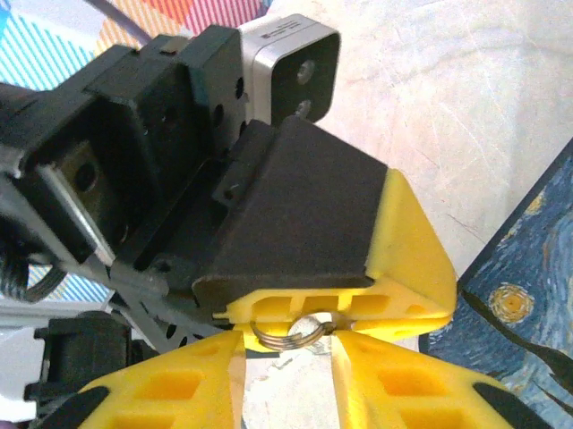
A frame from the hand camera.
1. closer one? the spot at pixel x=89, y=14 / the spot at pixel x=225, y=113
spot at pixel x=225, y=113
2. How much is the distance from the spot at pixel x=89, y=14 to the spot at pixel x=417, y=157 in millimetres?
443
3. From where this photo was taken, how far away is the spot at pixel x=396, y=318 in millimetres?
94
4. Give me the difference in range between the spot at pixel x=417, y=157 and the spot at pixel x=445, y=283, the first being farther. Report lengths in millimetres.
151
